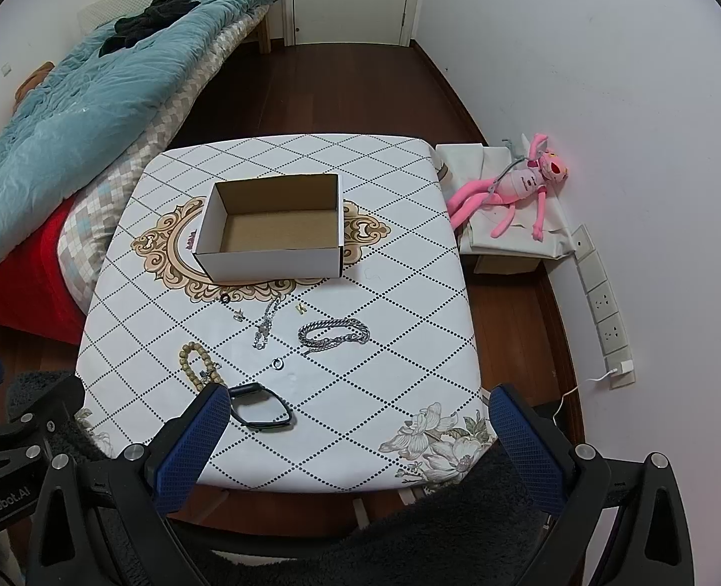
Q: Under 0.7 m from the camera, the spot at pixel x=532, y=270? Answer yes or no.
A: no
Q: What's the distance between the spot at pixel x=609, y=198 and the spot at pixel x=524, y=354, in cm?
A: 51.3
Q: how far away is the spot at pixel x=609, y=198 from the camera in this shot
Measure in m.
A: 0.544
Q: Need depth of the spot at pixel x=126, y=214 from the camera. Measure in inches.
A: 16.5
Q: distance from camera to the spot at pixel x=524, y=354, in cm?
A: 82.1
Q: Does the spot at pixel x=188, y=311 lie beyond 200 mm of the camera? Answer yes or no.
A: yes
